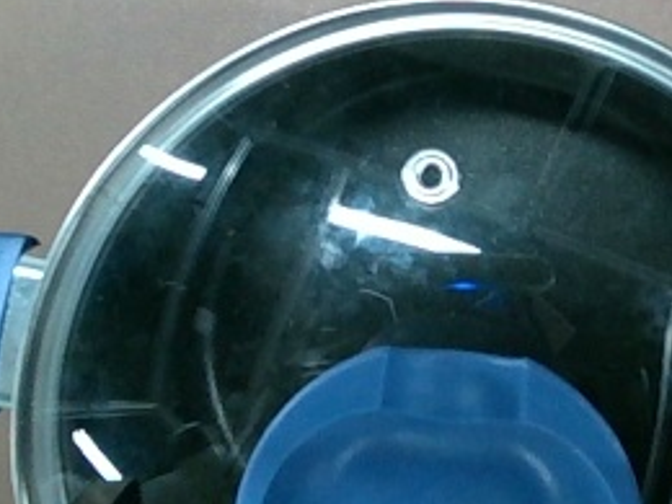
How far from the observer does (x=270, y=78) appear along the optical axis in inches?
7.46

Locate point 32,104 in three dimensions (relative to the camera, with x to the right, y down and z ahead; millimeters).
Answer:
(-83, -42, 293)

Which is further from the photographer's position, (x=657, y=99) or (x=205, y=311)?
(x=205, y=311)

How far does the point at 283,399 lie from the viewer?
0.645 ft

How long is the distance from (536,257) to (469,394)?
0.040m

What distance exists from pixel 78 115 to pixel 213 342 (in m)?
0.115

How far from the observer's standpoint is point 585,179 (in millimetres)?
183

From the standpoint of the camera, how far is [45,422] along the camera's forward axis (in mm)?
214

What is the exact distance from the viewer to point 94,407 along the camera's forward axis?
21.2 centimetres

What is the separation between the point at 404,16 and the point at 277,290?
0.187 ft

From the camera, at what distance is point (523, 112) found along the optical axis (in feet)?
0.597

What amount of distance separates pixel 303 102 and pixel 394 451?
6.9cm

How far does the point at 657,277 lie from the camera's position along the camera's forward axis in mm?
183

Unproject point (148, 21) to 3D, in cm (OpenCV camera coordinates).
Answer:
(-5.1, -6.4, 28.4)

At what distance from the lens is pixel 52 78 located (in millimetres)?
291

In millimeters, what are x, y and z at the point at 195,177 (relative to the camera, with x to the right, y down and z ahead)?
(-26, -15, 198)

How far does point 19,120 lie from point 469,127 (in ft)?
0.517

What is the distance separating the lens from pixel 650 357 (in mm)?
184
